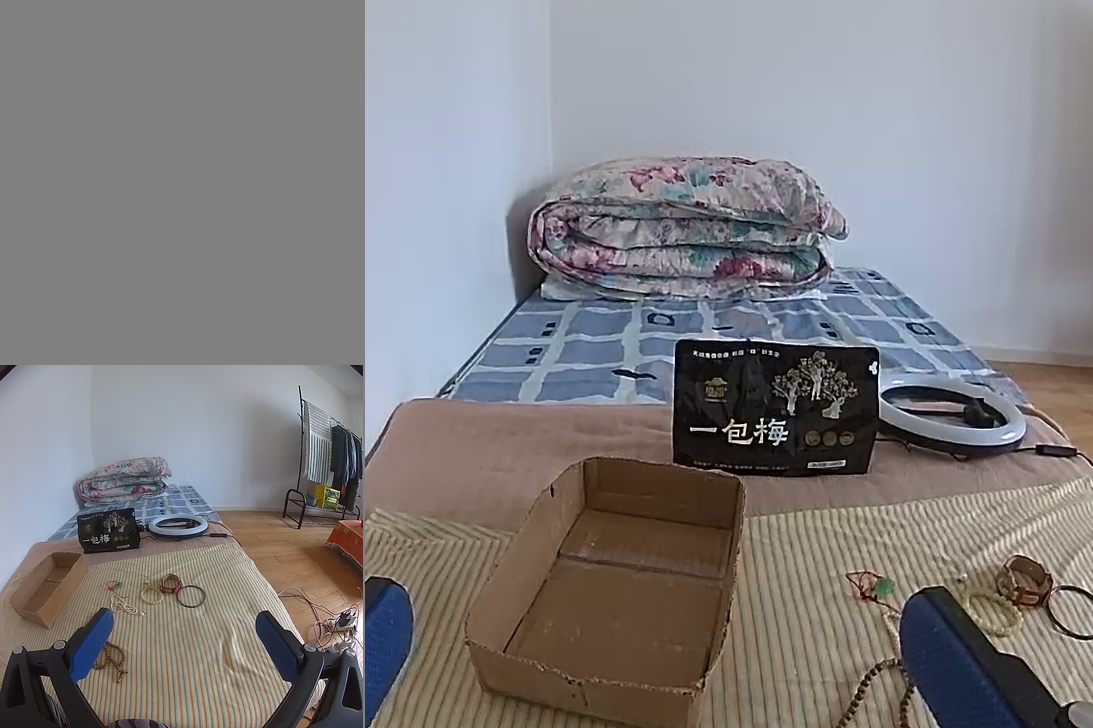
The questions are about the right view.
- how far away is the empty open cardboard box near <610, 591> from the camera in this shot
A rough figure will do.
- 49 cm
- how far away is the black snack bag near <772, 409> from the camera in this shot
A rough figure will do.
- 65 cm
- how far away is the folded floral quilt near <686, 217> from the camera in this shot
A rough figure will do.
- 129 cm
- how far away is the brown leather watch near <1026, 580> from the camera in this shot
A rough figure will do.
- 47 cm
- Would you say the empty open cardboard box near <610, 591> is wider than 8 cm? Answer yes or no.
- yes
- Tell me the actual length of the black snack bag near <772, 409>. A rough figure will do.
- 24 cm
